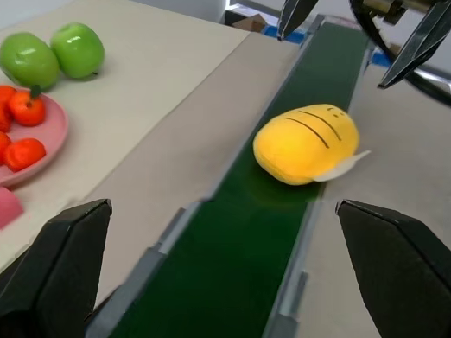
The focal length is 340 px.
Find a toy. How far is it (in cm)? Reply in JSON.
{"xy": [306, 143], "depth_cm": 28.0}
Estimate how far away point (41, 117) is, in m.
0.409
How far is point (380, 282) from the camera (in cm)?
8.0
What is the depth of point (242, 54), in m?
0.619
